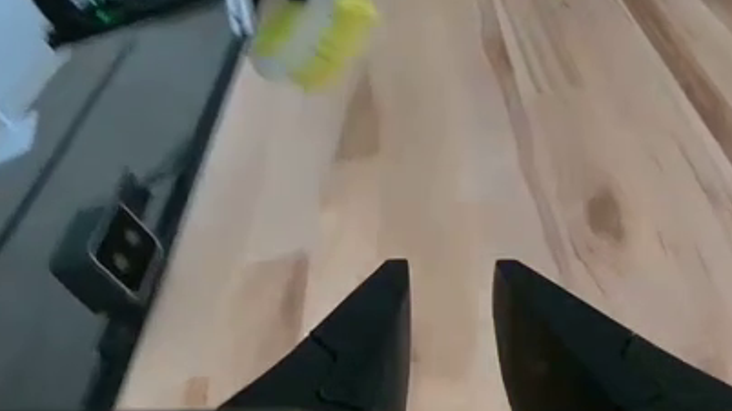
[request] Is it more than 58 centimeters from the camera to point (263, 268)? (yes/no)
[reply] No
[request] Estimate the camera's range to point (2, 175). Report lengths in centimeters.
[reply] Close to 233 centimeters.
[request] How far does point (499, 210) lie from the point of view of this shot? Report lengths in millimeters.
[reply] That's 308 millimeters.
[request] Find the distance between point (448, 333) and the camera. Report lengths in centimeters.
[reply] I'd estimate 27 centimeters.
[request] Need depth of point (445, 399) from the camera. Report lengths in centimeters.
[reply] Close to 24 centimeters.
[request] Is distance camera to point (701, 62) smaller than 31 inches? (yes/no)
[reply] Yes
